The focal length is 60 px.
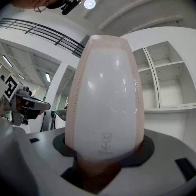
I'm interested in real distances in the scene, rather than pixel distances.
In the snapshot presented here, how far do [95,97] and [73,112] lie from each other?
0.103ft

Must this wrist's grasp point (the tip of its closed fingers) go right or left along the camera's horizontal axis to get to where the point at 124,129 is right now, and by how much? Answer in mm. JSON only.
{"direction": "right", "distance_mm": 26}

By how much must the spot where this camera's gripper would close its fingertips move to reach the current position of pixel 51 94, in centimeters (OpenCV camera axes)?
(-112.0, -12.6, 108.4)

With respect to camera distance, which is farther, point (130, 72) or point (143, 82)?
point (143, 82)

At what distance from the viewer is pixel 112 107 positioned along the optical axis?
0.060 meters

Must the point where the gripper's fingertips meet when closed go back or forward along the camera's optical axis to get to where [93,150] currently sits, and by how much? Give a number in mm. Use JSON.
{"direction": "back", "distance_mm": 57}

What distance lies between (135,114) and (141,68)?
0.789 meters

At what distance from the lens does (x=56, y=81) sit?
127.3 cm

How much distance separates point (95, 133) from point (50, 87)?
1612mm

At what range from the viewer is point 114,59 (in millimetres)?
74

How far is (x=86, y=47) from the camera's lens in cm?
8.4

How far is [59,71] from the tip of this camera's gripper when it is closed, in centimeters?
172.5

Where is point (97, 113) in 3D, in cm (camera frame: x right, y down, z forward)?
(0.0, 1.6, 6.1)

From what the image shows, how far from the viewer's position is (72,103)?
67 millimetres

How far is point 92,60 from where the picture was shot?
7.8 cm

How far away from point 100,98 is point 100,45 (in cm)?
9.7

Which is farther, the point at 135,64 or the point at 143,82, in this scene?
the point at 143,82

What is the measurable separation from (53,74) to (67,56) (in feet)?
3.954

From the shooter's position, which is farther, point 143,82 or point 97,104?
point 143,82

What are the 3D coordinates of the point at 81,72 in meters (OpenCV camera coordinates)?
(-0.023, -0.035, 0.075)

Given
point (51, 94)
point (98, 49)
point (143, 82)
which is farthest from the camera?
point (51, 94)

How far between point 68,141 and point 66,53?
205.9cm

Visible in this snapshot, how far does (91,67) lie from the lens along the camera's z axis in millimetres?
75

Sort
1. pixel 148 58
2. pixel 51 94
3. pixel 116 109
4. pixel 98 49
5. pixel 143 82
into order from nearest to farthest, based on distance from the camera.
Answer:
pixel 116 109, pixel 98 49, pixel 148 58, pixel 143 82, pixel 51 94

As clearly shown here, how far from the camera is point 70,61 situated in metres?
1.450

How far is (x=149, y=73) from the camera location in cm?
33.9

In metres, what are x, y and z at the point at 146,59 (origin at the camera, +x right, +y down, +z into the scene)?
(0.555, -0.444, 0.461)
